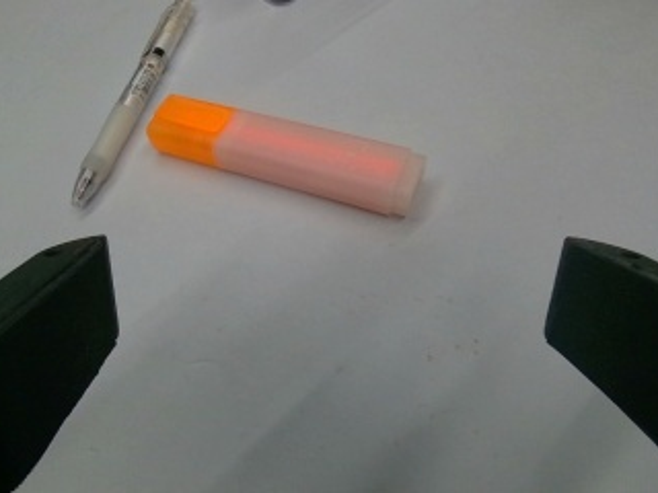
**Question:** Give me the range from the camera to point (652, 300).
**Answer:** 75 mm

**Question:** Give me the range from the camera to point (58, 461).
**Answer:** 132 mm

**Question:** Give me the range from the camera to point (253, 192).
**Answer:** 183 mm

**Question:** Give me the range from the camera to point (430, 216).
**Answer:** 171 mm

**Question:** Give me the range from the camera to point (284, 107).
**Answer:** 208 mm

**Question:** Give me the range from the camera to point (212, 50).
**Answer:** 235 mm

